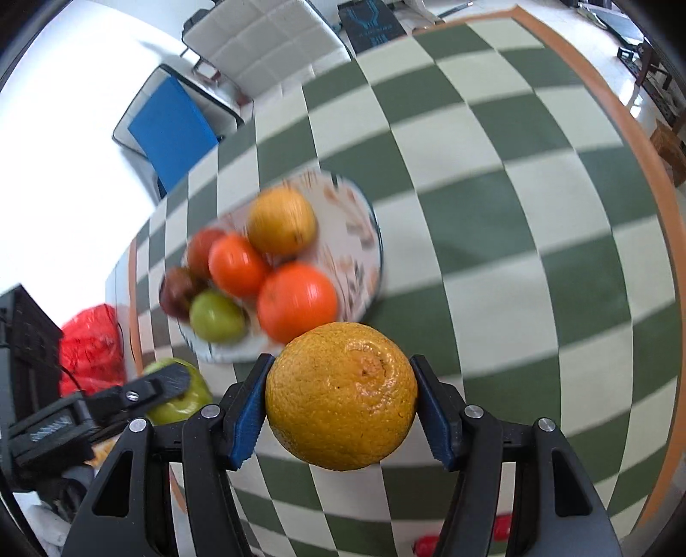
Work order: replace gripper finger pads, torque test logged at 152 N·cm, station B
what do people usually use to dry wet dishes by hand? A dish towel.
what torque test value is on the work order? The work order lists 152 N·cm.
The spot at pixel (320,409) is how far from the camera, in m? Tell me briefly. 0.077 meters or so.
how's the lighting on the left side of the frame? It's very bright there, with the white area at the upper left close to blown out.
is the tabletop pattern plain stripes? No, it's checkered.
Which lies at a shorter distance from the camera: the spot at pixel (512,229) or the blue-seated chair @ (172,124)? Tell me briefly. The spot at pixel (512,229) sits closer.
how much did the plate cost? Can't tell from a photo.
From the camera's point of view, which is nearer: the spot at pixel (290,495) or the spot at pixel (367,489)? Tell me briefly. The nearer one is the spot at pixel (367,489).
